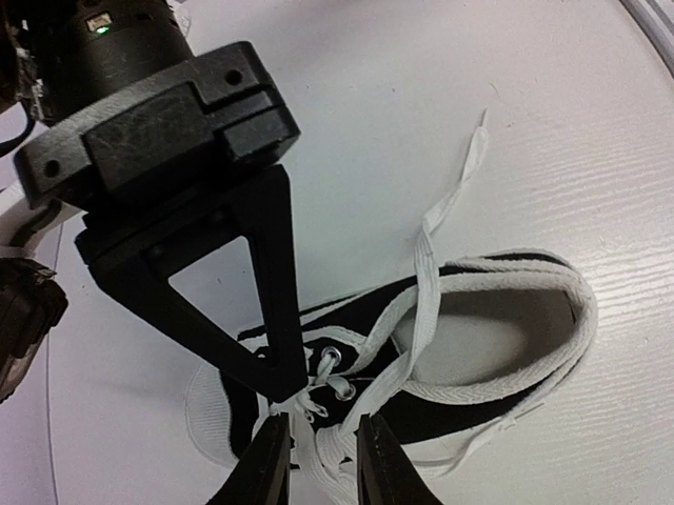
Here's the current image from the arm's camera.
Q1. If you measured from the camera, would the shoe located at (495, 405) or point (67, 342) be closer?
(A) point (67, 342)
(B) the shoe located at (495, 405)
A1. B

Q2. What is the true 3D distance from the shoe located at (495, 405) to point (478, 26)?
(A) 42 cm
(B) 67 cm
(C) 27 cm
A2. C

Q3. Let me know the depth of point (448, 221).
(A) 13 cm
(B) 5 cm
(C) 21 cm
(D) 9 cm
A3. C

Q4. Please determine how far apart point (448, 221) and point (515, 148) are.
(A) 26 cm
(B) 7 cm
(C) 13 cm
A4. B

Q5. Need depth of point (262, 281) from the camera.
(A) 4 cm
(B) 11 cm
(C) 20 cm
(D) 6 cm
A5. B

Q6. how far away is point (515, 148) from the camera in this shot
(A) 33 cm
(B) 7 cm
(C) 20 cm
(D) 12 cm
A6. C

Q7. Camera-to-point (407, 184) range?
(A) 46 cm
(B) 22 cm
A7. B

